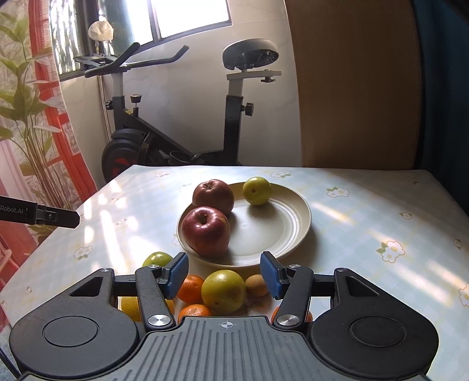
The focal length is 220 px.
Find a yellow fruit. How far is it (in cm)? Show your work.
Position in the image: (223, 289)
Edge pixels: (201, 291), (246, 291)
Apparent size = 246 - 201 = 45 px
Physical size ≈ 4.5 cm
Distance from the camera = focal length × physical size / apparent size = 220 × 4.5 / 45 = 22.0 cm
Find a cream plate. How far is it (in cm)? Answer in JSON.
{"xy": [275, 226], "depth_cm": 31.6}
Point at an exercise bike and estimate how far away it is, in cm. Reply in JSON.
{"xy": [137, 142], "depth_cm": 97.4}
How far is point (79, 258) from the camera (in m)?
0.33
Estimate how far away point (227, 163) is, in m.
0.92
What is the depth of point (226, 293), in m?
0.20
